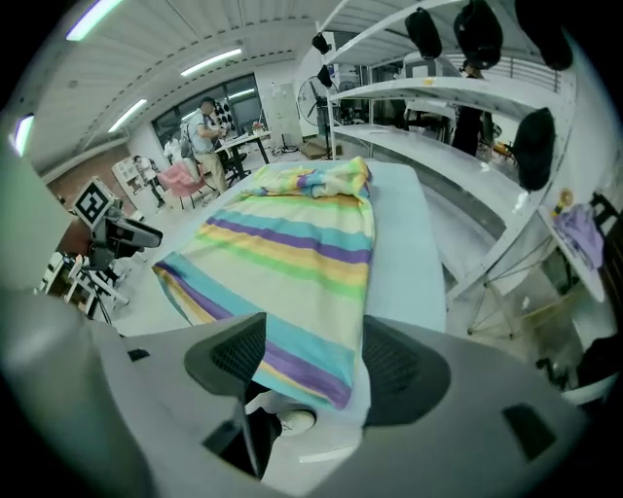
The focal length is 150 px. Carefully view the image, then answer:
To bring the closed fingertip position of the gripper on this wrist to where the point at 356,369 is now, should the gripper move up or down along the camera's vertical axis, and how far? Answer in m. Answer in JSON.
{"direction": "down", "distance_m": 0.059}

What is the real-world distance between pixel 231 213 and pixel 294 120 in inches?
174.34

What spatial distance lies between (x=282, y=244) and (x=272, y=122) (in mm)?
4582

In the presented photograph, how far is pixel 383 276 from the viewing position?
6.82 inches

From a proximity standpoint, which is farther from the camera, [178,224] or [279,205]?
[178,224]

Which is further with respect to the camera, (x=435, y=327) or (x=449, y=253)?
(x=449, y=253)

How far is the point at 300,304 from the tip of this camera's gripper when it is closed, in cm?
6.1

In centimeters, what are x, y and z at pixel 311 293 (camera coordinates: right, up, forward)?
(-0.4, -5.6, 17.3)

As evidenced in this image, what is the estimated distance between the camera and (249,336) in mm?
69

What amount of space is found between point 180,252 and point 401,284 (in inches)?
16.45

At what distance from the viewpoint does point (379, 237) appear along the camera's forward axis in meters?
0.218

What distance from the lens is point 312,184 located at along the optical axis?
0.302 metres

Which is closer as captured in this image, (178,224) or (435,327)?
(435,327)

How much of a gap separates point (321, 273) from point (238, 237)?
18.7cm

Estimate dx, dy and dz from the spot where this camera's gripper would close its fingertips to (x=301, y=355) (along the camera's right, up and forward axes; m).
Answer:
(-0.006, -0.054, 0.018)

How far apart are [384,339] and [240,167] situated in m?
2.216

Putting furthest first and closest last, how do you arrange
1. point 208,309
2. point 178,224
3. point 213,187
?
point 213,187, point 178,224, point 208,309

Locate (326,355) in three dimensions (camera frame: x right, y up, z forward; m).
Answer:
(0.012, -0.104, 0.121)

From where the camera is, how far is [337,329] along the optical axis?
0.139 m

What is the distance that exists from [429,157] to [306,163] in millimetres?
666

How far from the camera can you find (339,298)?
0.534 ft

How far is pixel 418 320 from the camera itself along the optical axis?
5.11 inches

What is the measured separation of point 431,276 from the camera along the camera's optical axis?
159 millimetres

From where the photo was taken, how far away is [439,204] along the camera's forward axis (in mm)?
984

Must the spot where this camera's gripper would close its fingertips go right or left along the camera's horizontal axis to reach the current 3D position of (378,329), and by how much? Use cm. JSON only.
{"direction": "right", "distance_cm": 4.1}

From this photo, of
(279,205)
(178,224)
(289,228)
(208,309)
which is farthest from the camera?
(178,224)

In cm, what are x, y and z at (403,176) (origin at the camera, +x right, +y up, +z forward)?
(25.5, 20.1, 36.1)
